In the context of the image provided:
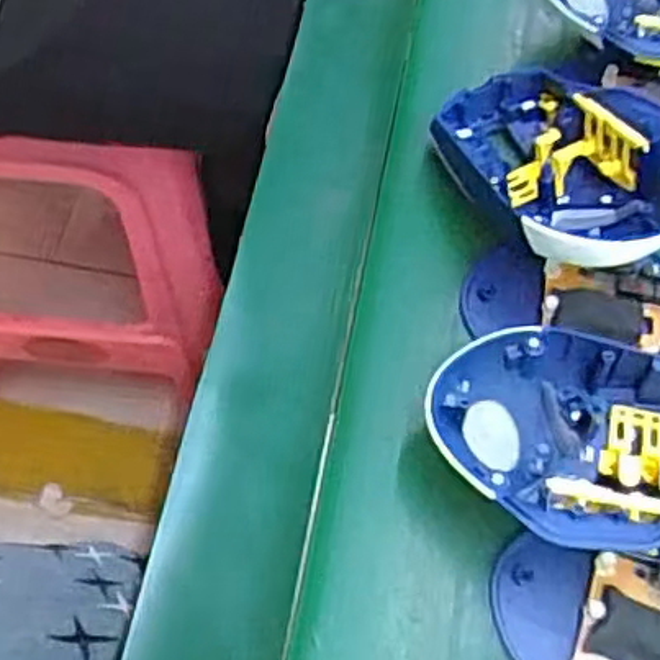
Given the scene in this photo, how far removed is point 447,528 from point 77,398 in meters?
0.834

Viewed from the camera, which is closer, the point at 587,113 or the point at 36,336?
the point at 587,113

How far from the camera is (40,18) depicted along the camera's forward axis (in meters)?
0.646

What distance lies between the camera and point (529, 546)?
0.322 m

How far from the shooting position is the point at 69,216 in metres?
1.169

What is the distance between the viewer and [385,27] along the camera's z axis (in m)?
0.429

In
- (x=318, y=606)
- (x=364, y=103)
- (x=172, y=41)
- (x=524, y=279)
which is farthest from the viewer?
(x=172, y=41)

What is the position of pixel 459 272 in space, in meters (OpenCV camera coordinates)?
(0.051, -0.023, 0.377)

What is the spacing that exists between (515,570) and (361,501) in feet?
0.186

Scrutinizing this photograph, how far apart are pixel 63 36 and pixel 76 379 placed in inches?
20.67

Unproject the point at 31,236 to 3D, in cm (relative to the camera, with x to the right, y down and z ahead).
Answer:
(-37.2, -11.7, 119.0)

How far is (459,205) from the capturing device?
15.32 inches

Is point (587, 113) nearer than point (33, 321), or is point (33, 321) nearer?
point (587, 113)

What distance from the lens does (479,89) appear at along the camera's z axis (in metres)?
0.393

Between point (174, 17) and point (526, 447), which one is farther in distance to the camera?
point (174, 17)

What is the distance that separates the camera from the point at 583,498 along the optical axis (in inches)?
11.88

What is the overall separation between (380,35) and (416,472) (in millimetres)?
201

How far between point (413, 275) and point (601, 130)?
0.092m

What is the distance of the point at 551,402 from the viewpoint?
341 millimetres

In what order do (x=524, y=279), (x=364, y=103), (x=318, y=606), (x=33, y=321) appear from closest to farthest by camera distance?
(x=318, y=606) < (x=524, y=279) < (x=364, y=103) < (x=33, y=321)

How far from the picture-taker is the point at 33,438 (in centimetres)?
110.9

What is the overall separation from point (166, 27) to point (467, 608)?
18.71 inches

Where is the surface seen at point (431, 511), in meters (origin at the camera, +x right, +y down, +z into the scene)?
(0.036, 0.064, 0.338)
